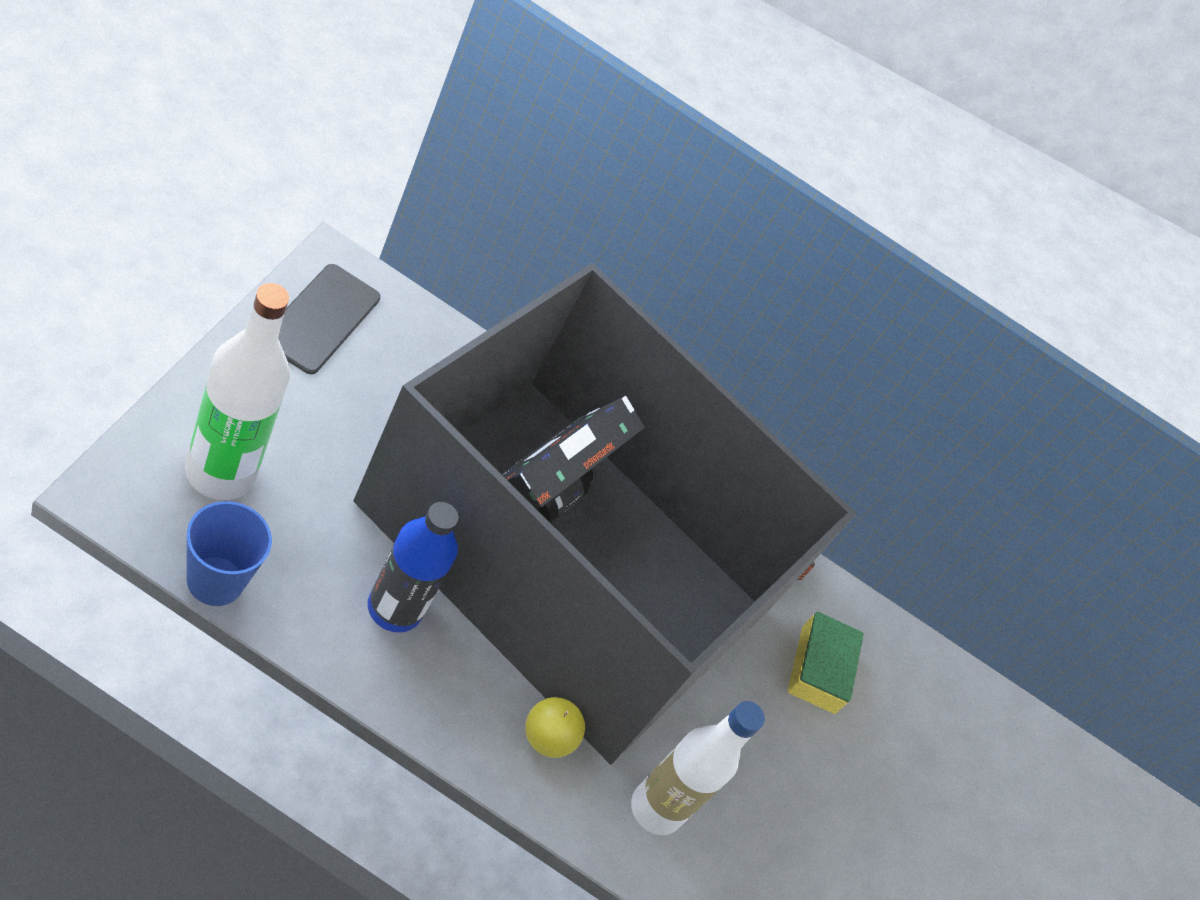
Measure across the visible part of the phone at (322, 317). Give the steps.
Real size ~ 7.7 cm
Edge pixels: (298, 296), (346, 338)
Apparent size = sqrt((346 - 298)**2 + (338 - 296)**2) = 64 px
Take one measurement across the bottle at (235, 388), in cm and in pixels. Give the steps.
Real size ~ 7.3 cm
Edge pixels: (207, 379), (280, 403)
Apparent size = sqrt((280 - 207)**2 + (403 - 379)**2) = 77 px
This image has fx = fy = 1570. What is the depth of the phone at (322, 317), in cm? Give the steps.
Depth = focal length * real size / apparent size = 1570 * 7.7 / 64 = 188.9 cm
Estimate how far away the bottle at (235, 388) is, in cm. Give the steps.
Depth = focal length * real size / apparent size = 1570 * 7.3 / 77 = 148.8 cm
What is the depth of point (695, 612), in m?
1.790
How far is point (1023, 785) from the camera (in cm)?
182.1
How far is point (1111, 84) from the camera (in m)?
3.976
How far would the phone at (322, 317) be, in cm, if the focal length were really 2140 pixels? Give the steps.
Depth = focal length * real size / apparent size = 2140 * 7.7 / 64 = 257.5 cm
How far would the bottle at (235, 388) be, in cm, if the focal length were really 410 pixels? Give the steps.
Depth = focal length * real size / apparent size = 410 * 7.3 / 77 = 38.9 cm
